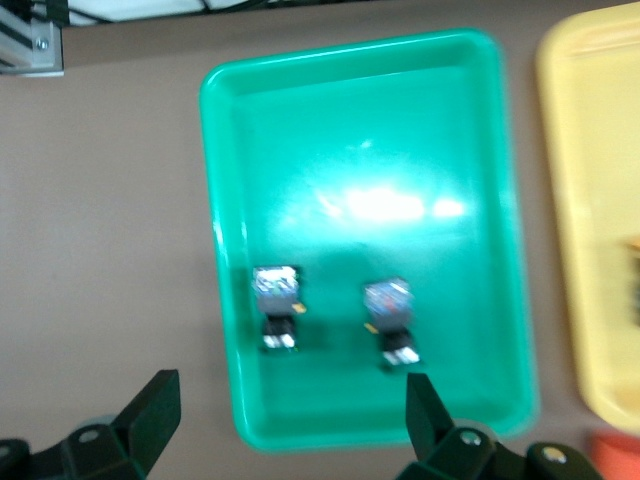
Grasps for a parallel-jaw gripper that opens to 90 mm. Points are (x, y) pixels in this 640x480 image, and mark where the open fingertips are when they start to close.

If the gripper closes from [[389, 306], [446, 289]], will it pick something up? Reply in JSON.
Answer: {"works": false, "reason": "finger_hits_object"}

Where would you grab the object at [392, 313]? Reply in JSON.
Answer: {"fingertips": [[358, 321], [419, 313]]}

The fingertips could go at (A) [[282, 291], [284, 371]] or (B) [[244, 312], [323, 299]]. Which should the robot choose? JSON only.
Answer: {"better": "B", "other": "finger_hits_object"}

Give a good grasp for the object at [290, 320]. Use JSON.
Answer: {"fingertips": [[251, 307], [314, 298]]}

